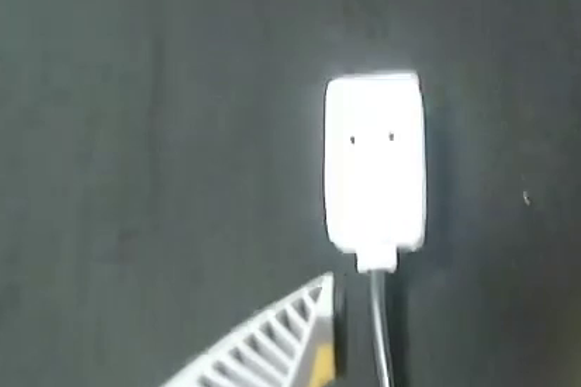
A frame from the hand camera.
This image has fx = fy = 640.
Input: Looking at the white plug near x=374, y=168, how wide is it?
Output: 1.2 in.
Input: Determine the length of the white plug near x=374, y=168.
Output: 2.4 in.
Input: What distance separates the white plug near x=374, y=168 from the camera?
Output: 7.3 in.
